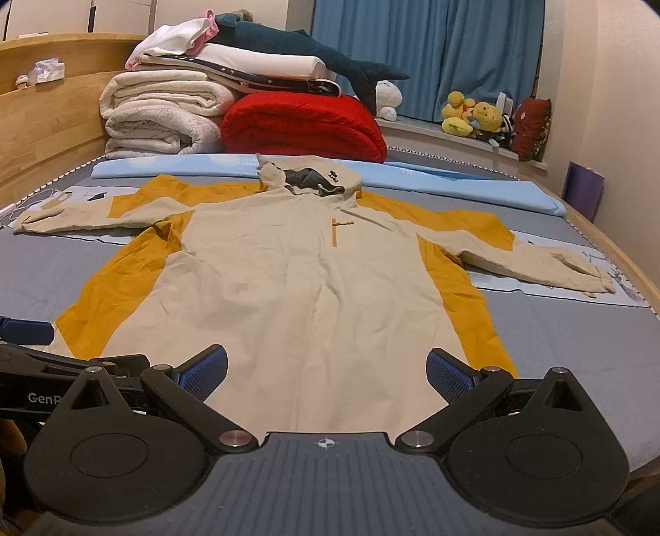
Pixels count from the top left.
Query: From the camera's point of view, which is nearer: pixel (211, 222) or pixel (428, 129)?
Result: pixel (211, 222)
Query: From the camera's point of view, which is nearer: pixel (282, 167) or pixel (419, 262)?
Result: pixel (419, 262)
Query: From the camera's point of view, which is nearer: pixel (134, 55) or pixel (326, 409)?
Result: pixel (326, 409)
